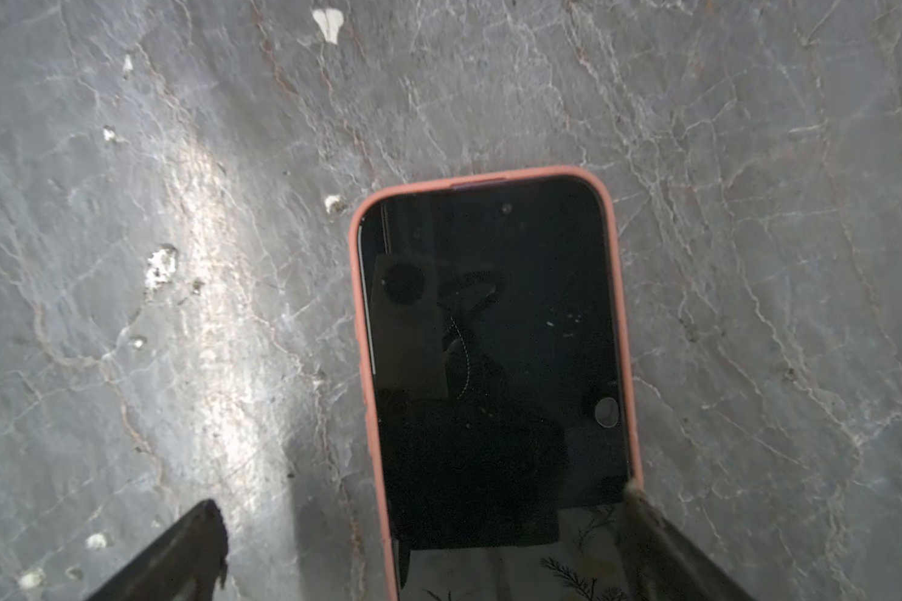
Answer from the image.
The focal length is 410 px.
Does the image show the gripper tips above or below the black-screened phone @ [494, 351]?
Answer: Below.
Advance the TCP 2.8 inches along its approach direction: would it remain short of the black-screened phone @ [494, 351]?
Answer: No.
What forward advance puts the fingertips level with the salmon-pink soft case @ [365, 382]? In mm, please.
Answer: 32 millimetres.
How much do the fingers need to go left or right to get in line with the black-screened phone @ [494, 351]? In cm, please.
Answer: 2.4 centimetres to the right.
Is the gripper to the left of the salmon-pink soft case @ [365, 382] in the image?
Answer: No.
